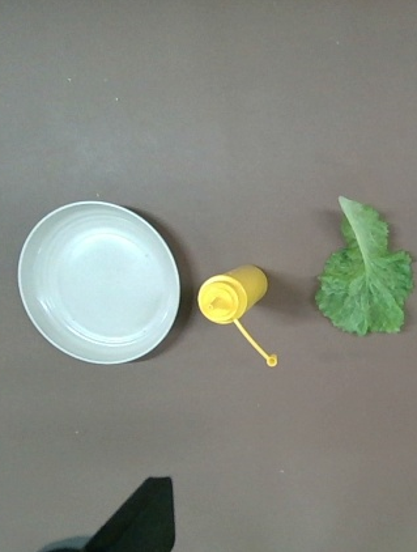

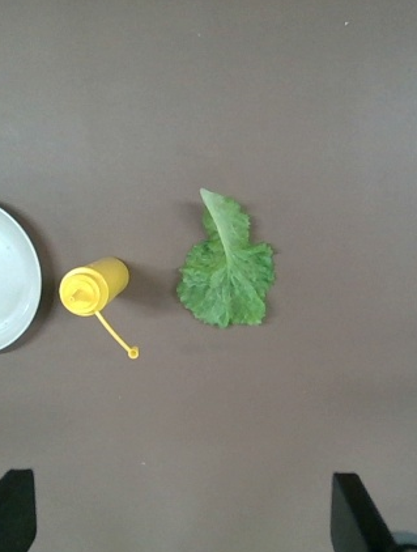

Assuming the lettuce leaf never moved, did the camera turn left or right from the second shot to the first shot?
left

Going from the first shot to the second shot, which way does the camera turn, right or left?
right

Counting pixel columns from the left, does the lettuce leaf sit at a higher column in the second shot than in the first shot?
no

